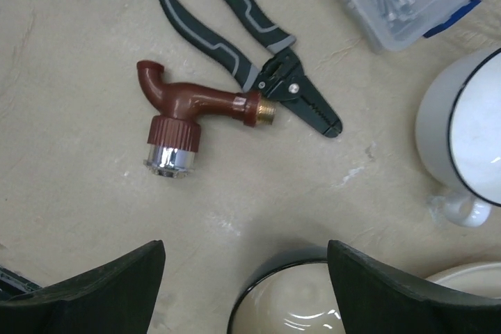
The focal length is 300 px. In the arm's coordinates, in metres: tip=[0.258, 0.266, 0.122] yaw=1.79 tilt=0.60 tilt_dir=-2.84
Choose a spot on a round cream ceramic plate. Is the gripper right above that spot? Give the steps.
Round cream ceramic plate: at (492, 280)
Going straight down, the gripper lands at: (252, 196)
Gap right in the picture ≈ 0.187 m
Gap up in the picture ≈ -0.059 m
Picture right, in the arm's axes = (cos(yaw), sin(yaw)) = (cos(1.79), sin(1.79)) = (-0.217, 0.976)
Picture up, in the arm's axes = (-sin(yaw), cos(yaw)) = (-0.976, -0.217)
Move = gap right × picture right + gap up × picture up = 0.187 × (-0.217, 0.976) + (-0.059) × (-0.976, -0.217) = (0.017, 0.195) m
Goal = tip + move = (0.258, 0.266) + (0.017, 0.195) = (0.275, 0.461) m
Distance to move = √(0.017² + 0.195²) = 0.196 m
Lined up (within 0.02 m)? 0.196 ≥ 0.02, so no
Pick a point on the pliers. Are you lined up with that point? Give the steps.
Pliers: at (282, 83)
Going straight down, the gripper lands at: (252, 196)
Gap right in the picture ≈ 0.023 m
Gap up in the picture ≈ 0.091 m
Picture right, in the arm's axes = (cos(yaw), sin(yaw)) = (cos(1.79), sin(1.79)) = (-0.217, 0.976)
Picture up, in the arm's axes = (-sin(yaw), cos(yaw)) = (-0.976, -0.217)
Move = gap right × picture right + gap up × picture up = 0.023 × (-0.217, 0.976) + 0.091 × (-0.976, -0.217) = (-0.094, 0.003) m
Goal = tip + move = (0.258, 0.266) + (-0.094, 0.003) = (0.164, 0.269) m
Distance to move = √((-0.094)² + 0.003²) = 0.094 m
Lined up (within 0.02 m)? 0.094 ≥ 0.02, so no
